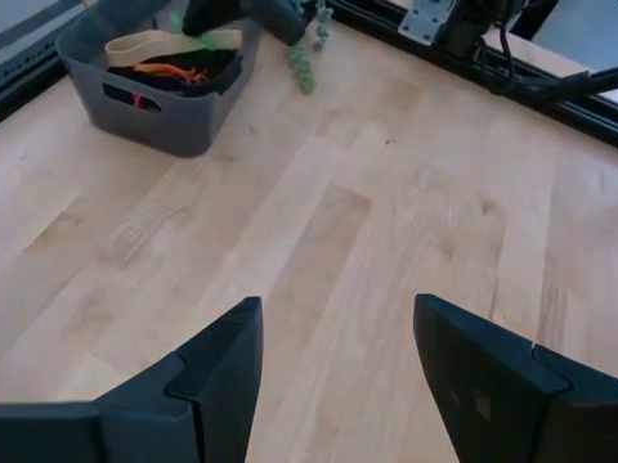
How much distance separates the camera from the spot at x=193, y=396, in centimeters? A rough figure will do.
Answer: Estimated at 6 centimeters.
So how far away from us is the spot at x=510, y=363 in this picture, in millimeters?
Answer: Looks like 68 millimeters.
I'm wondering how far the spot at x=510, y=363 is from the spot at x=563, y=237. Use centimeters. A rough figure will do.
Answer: Looks like 46 centimeters.
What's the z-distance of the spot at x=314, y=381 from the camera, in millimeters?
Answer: Depth: 316 millimeters.
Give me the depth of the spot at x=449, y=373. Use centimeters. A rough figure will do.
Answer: Roughly 9 centimeters from the viewpoint.
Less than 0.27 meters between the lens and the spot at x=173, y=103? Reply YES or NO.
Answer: NO.
